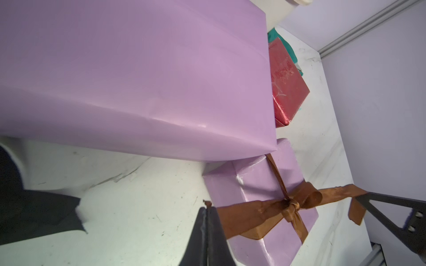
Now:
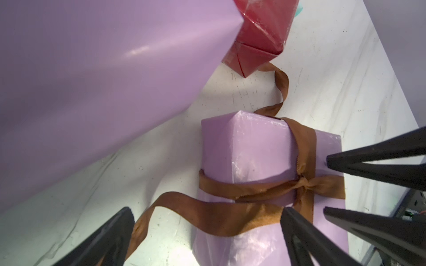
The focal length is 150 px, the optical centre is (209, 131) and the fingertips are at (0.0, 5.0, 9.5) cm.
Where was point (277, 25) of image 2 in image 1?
[288, 110]
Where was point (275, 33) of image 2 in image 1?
[287, 114]
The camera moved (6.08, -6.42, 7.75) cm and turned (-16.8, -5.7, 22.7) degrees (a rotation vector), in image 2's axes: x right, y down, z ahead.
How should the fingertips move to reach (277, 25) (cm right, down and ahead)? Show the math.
Same point in image 1: (288, 110)
Lens distortion: small
With the camera's turn undone = (288, 110) rotated by (16.8, 5.7, -22.7) degrees = (293, 20)
Disparity in x = 293 - 277 = 16 px
Pixels from centre = 293 - 209 = 84 px
Depth = (focal length · move right - pixels from centre · move ahead) / disparity = (150 · 6.08 - 84 · 7.75) / 16 = (912 - 651) / 16 = 261 / 16 = 16.3 cm
Right of the camera ≈ 7.4 cm
Down from the camera ≈ -10.9 cm
From the fingertips = (right, down, depth) - fingertips = (7.4, -10.9, 16.3) - (0.0, 5.0, 9.5) = (7.4, -15.9, 6.8) cm
Between the fingers? no
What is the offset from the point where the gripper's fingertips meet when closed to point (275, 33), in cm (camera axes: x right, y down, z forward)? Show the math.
Same point in image 1: (287, 114)
Lens distortion: small
With the camera's turn undone = (287, 114) rotated by (16.8, 5.7, -22.7) degrees = (293, 26)
Disparity in x = 293 - 275 = 18 px
Pixels from centre = 293 - 209 = 84 px
Depth = (focal length · move right - pixels from centre · move ahead) / disparity = (150 · 6.08 - 84 · 7.75) / 18 = (912 - 651) / 18 = 261 / 18 = 14.5 cm
Right of the camera ≈ 6.4 cm
Down from the camera ≈ -8.9 cm
From the fingertips = (right, down, depth) - fingertips = (6.4, -8.9, 14.5) - (0.0, 5.0, 9.5) = (6.4, -13.9, 5.0) cm
Between the fingers? no
